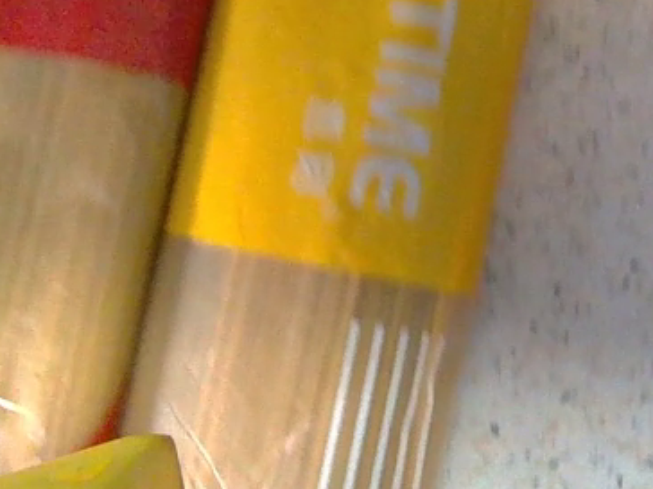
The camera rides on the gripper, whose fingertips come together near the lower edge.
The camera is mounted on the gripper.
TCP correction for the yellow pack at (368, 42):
Left: 1.3 cm, up: 3.5 cm.
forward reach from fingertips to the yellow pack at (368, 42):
9.7 cm.
